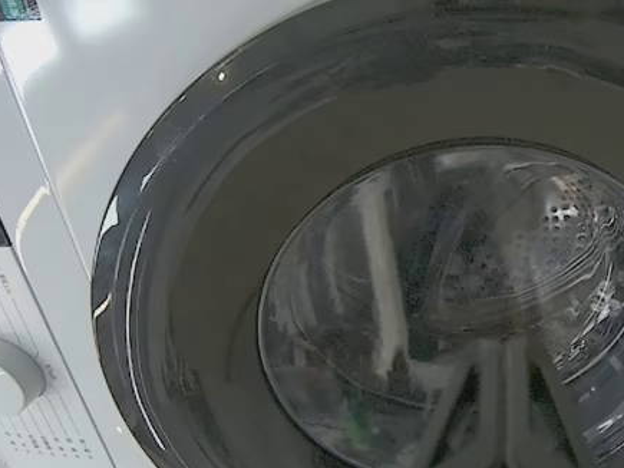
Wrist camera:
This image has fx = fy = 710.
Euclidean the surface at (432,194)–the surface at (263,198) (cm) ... 11.7
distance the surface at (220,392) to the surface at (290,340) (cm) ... 5.7
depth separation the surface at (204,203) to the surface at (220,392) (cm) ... 9.2
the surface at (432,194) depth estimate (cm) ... 46.9
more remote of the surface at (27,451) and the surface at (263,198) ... surface at (27,451)
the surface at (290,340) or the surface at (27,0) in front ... surface at (27,0)
